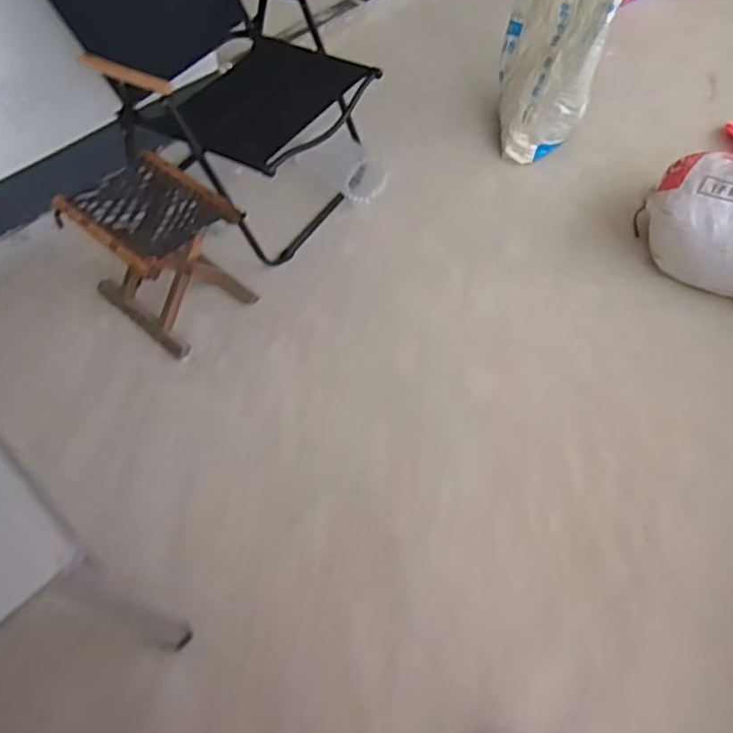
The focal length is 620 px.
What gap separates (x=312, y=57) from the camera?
1.592 m

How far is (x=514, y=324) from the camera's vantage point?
5.133 ft

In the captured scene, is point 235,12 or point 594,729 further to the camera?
point 235,12

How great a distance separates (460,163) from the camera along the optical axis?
1.854 meters

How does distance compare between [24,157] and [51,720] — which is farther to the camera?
[24,157]

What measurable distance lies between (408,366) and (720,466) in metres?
0.733

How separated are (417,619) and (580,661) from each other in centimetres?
30.9

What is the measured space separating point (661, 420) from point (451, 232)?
0.748 meters

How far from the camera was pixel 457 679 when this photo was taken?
3.680ft

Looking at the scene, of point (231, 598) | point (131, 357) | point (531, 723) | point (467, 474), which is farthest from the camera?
point (131, 357)

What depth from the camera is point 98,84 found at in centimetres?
161.9

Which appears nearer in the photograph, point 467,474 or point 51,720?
point 51,720

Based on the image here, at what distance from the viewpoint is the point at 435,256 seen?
5.491ft

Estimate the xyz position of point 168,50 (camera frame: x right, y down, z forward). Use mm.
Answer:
(-483, -779, 1525)

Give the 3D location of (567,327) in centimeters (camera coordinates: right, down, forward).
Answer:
(52.3, -10.1, 156.8)

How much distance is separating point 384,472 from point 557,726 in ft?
1.838

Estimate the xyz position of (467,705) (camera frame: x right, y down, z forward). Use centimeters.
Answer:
(17.7, 58.2, 109.9)

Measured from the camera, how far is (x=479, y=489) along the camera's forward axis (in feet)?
4.334

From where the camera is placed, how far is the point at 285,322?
1.566 meters

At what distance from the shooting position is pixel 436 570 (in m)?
1.231

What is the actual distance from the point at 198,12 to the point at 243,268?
0.658 meters

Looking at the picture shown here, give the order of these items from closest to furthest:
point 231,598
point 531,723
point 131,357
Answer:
point 531,723, point 231,598, point 131,357

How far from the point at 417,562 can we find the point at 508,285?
769 millimetres
